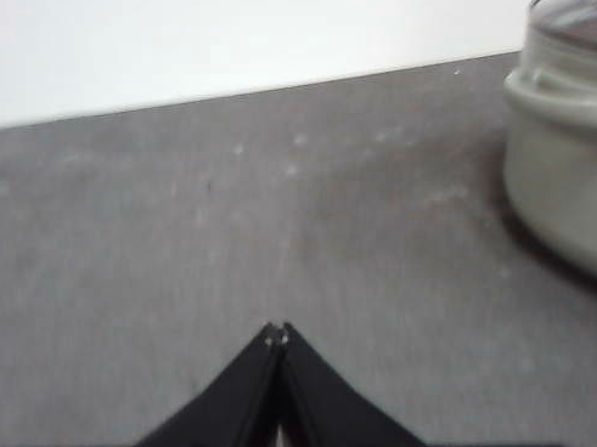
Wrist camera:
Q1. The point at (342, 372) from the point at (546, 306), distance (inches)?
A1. 4.9 inches

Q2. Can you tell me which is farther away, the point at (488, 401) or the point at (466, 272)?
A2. the point at (466, 272)

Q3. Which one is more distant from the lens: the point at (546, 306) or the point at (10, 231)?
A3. the point at (10, 231)

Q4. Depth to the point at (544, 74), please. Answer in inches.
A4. 11.8 inches

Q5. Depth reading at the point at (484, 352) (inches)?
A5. 11.5 inches

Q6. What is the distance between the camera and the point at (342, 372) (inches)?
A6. 11.4 inches

